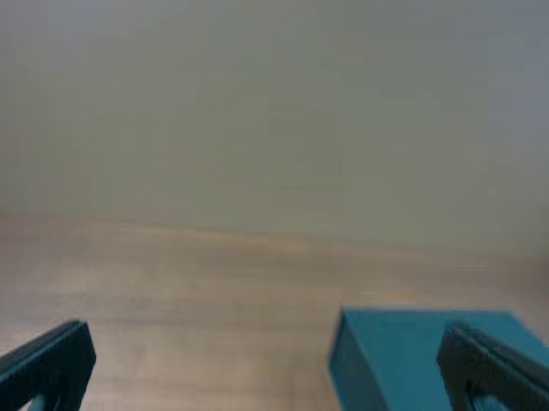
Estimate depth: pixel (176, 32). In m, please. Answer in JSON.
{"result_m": 0.530}
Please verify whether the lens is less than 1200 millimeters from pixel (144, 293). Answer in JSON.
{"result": true}
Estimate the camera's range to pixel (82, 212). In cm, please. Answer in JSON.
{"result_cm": 64.0}
